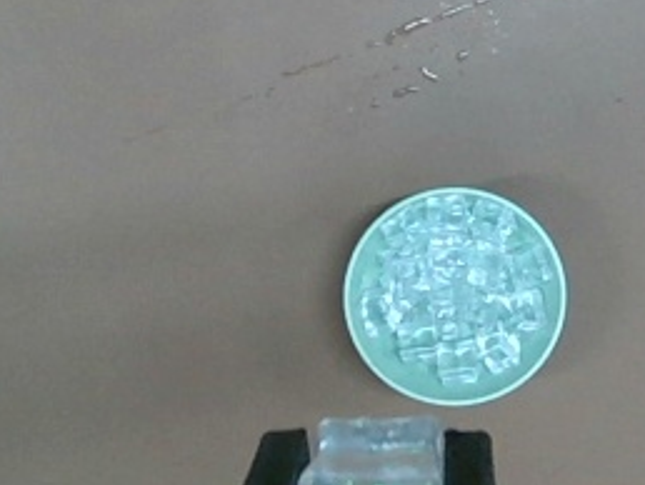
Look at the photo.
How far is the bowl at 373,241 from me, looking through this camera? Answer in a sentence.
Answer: I'd say 59.5 cm.
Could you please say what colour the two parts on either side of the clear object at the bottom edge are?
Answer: Those two parts are black.
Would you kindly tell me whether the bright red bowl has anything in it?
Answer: The bowl is actually pale green rather than bright red, and it does have clear pieces in it.
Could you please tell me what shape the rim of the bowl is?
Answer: The rim of the bowl is round.
